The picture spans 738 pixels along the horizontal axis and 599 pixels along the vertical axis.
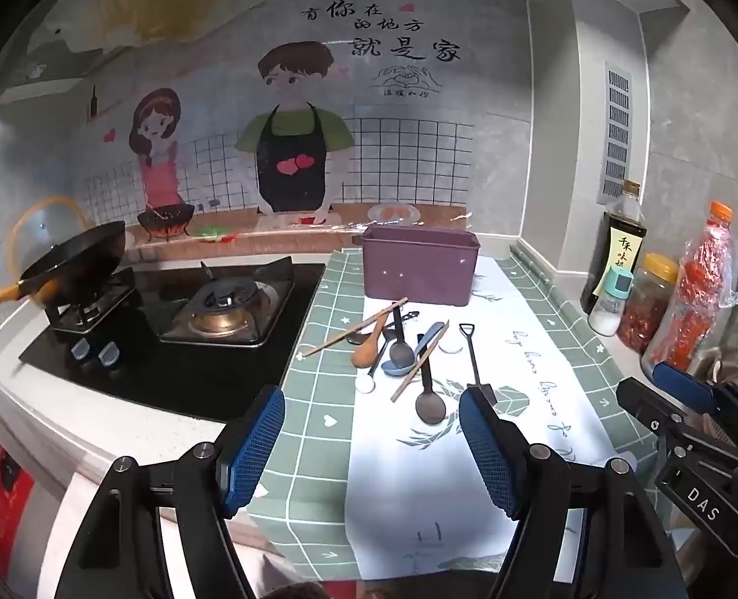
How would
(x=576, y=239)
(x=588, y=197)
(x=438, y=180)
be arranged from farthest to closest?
1. (x=438, y=180)
2. (x=576, y=239)
3. (x=588, y=197)

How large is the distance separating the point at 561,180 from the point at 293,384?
0.577m

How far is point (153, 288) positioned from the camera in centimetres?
56.6

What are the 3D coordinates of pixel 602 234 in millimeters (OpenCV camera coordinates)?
(439, -127, 433)

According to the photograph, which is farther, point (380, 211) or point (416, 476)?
point (380, 211)

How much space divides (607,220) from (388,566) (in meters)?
0.602

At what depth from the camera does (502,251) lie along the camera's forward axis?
2.239ft

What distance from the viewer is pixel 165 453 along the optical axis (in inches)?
9.48

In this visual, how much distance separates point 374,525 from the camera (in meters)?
0.197

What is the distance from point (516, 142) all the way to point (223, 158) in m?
0.679

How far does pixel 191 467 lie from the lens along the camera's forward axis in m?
0.062

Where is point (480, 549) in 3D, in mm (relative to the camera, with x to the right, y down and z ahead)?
(97, 215, 180)

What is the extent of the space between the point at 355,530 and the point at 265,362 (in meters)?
0.243

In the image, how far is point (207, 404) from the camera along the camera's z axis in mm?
304

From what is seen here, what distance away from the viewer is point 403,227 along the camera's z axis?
1.742 ft

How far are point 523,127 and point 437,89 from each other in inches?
8.42

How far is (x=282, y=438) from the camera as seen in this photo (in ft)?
0.896

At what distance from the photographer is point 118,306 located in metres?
0.496

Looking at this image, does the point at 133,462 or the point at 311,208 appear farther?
the point at 311,208

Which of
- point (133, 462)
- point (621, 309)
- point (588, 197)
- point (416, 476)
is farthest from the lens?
point (588, 197)

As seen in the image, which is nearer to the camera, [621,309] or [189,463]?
[189,463]

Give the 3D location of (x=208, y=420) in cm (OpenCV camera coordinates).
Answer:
(-18.2, 13.5, 28.7)

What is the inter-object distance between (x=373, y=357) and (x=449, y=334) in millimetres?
127
